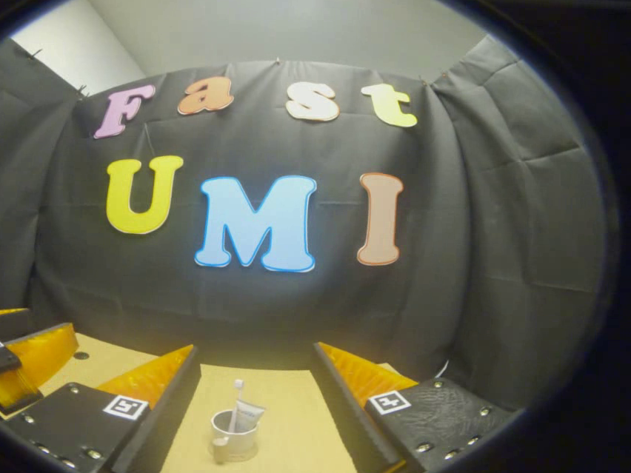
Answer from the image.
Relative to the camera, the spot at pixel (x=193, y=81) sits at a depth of 756 mm.
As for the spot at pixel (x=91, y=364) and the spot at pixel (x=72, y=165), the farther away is the spot at pixel (x=72, y=165).
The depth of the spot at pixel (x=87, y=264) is 588 mm.
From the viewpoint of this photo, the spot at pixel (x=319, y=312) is 700 mm away.
